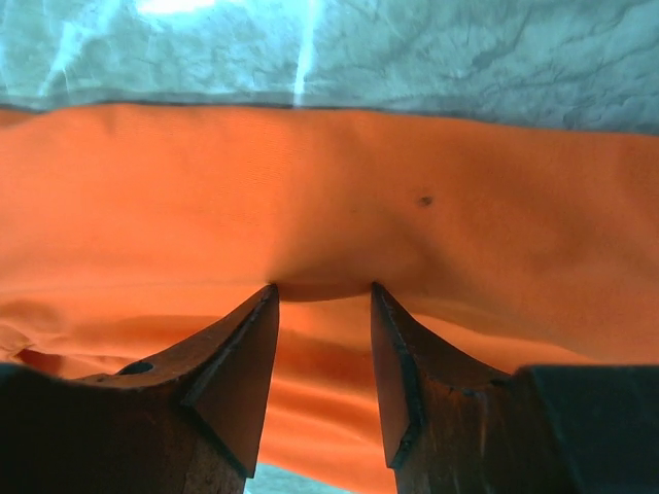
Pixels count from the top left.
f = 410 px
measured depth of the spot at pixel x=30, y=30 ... 12.7 centimeters
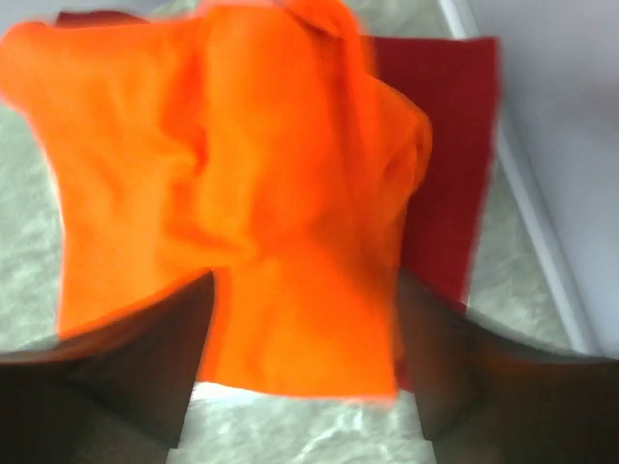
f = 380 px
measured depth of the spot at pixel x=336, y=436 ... 33.2 centimeters
